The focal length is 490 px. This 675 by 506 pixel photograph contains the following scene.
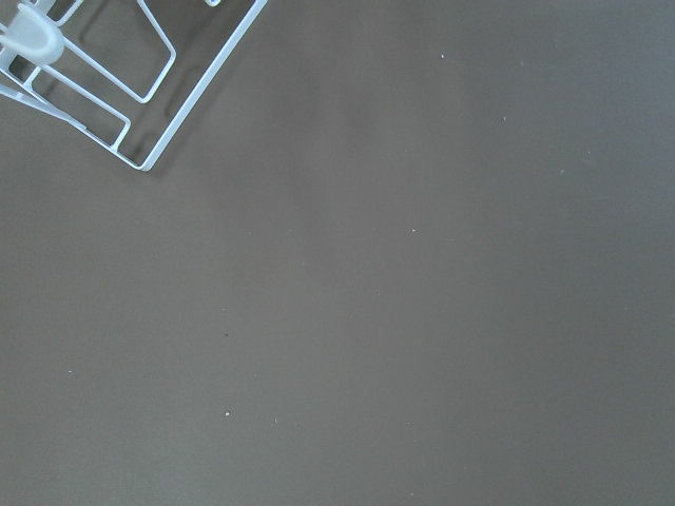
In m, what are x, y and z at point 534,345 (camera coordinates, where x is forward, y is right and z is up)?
(0.383, 0.153, -0.070)

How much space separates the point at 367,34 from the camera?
1.205 ft

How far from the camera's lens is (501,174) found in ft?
1.230

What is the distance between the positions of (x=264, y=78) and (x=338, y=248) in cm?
13.9

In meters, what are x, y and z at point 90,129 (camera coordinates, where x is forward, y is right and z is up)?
(0.367, -0.186, 0.095)

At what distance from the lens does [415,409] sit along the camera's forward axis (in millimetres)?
384

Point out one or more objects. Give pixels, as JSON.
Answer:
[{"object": "wire rack", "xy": [128, 85]}]

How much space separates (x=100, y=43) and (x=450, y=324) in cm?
33.9

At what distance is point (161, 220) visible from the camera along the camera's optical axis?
0.373 metres

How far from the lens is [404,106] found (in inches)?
14.60

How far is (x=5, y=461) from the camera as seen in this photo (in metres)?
0.382

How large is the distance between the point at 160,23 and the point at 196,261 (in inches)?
7.07

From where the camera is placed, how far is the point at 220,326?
0.378m

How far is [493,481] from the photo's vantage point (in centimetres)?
38.9

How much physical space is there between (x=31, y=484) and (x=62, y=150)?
262 millimetres
